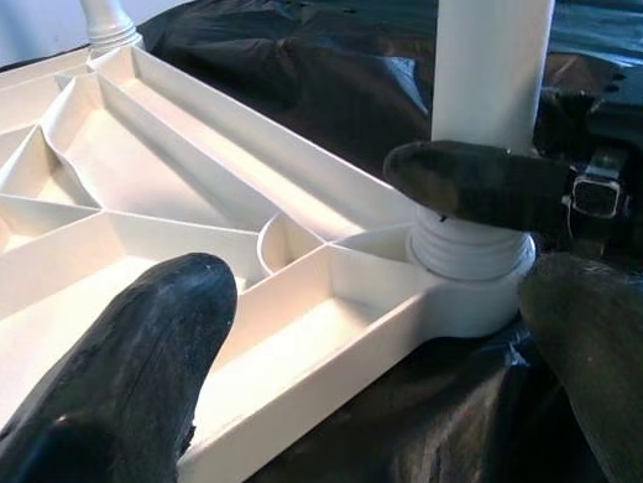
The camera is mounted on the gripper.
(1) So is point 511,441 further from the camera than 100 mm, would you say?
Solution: Yes.
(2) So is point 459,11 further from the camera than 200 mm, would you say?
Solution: No.
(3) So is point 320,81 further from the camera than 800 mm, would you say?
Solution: No.
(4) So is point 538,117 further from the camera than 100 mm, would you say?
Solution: Yes.
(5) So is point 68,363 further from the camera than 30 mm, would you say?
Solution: Yes.
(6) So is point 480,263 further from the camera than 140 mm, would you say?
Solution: Yes.
